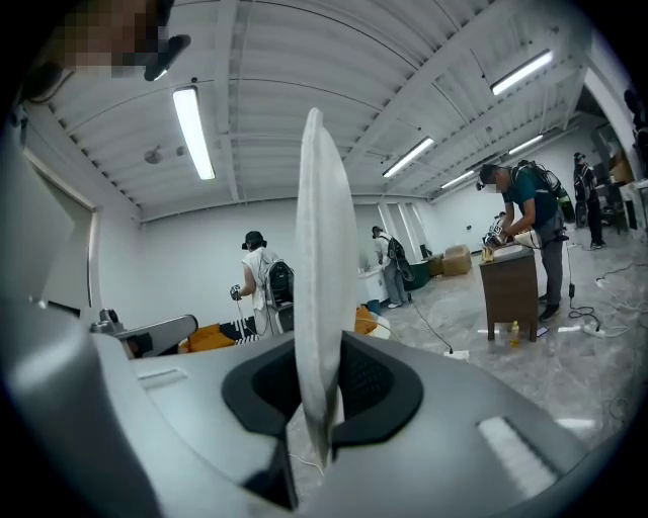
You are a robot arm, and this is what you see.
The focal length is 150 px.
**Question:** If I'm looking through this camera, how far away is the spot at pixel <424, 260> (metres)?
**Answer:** Approximately 4.05 metres.

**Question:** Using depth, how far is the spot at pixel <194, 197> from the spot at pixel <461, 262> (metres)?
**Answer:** Approximately 6.02 metres.

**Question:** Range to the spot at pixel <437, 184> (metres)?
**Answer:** Approximately 4.09 metres.

